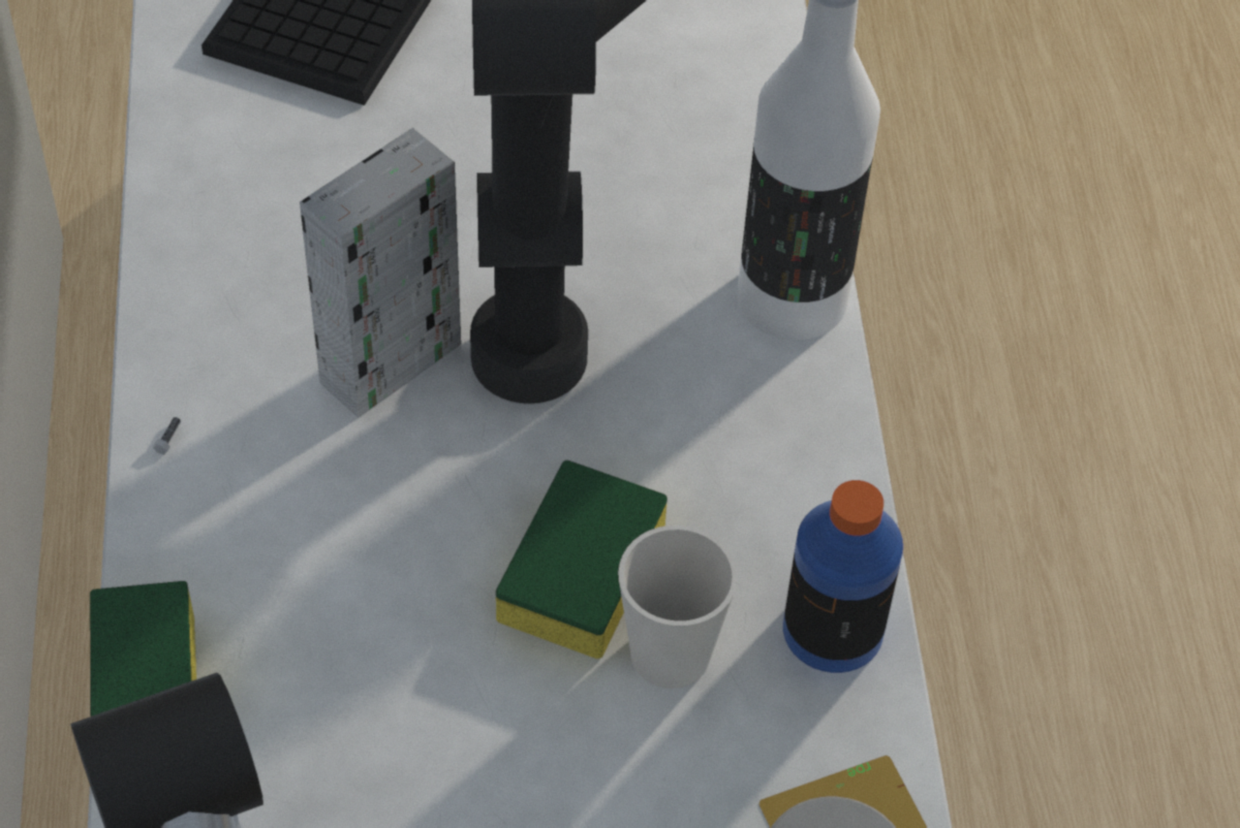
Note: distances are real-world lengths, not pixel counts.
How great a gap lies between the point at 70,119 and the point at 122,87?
79 mm

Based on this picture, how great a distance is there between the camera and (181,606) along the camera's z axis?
4.745 ft

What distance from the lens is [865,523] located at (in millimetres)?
1378

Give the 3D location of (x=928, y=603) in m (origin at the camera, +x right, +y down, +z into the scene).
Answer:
(0.327, 0.201, 2.576)

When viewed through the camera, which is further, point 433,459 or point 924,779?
point 433,459

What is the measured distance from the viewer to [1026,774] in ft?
8.064

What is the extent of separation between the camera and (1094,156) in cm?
296.7

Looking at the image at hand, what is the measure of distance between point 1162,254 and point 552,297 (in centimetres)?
151.0

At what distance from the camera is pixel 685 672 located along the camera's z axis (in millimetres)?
1451

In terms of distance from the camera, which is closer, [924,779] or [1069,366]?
[924,779]

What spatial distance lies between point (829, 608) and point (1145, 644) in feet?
3.991

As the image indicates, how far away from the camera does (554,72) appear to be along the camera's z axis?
126.5cm

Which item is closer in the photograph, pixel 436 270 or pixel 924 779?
pixel 924 779

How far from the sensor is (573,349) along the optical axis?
1.577m

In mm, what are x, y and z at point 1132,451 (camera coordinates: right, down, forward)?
(571, 42, 2703)

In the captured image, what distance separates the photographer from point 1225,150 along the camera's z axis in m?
2.980

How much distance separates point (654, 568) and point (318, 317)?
27.4 cm
